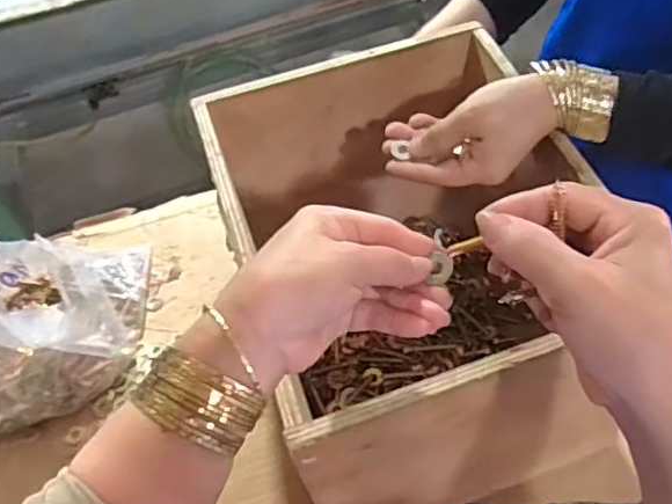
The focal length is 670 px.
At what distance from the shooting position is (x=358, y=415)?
1.240 feet

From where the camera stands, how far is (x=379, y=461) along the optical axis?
17.24 inches

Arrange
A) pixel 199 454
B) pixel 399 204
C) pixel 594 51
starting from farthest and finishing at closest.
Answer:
pixel 399 204, pixel 594 51, pixel 199 454

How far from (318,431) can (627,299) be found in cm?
19.4

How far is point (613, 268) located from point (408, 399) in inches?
6.23

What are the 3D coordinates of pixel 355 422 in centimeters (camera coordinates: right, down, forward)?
(1.2, 9.8, 37.9)

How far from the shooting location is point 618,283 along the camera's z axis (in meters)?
0.258

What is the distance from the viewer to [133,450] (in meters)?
0.288

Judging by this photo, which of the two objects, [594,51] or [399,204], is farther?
[399,204]

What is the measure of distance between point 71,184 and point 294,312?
1.931m

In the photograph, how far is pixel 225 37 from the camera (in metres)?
1.657

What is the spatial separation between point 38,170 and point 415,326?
1.929 metres

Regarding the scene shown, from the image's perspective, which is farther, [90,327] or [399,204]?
[399,204]

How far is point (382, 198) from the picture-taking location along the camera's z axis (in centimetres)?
71.5

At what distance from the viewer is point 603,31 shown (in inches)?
22.64

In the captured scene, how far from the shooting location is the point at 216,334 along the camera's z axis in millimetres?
301

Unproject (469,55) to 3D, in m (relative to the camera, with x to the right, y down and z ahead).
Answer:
(0.124, -0.181, 0.609)

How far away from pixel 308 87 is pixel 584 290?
1.301ft

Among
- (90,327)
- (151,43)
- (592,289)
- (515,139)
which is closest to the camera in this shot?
(592,289)

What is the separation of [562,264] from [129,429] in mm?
195

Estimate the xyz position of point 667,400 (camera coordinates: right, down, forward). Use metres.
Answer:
(0.130, 0.058, 0.247)

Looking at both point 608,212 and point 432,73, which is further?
point 432,73

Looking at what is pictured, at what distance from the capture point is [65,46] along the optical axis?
1.576 m
